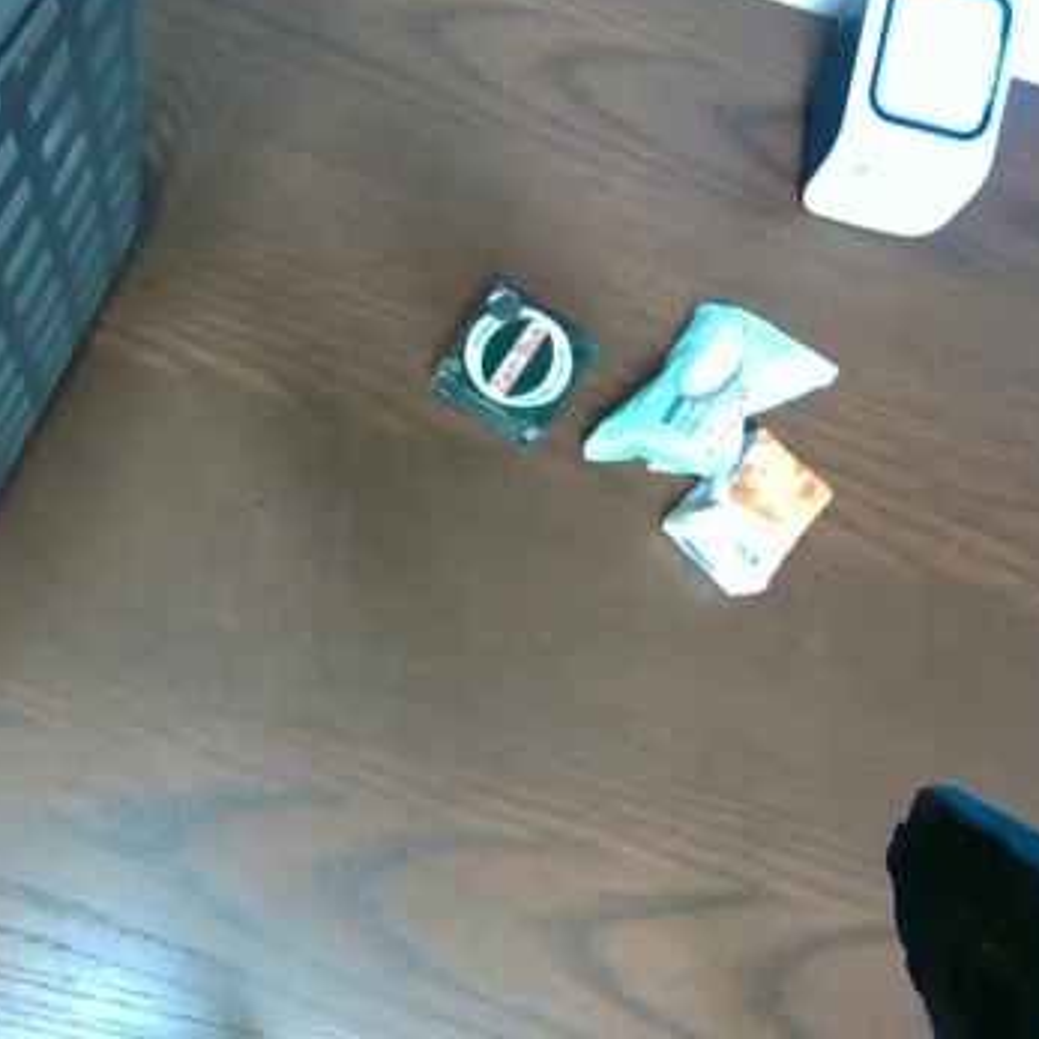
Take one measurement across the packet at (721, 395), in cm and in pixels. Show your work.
True size: about 9.7 cm
Edges: (660, 469), (777, 329)
Size in pixels = sqrt((777 - 660)^2 + (469 - 329)^2) = 182 px
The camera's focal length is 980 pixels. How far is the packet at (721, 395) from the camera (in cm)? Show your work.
Depth = focal length * true size / size in pixels = 980 * 9.7 / 182 = 52.2 cm
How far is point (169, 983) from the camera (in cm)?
42.3
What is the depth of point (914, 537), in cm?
52.8
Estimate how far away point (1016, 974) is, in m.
0.073
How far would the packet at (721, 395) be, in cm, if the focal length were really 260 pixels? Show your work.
Depth = focal length * true size / size in pixels = 260 * 9.7 / 182 = 13.9 cm
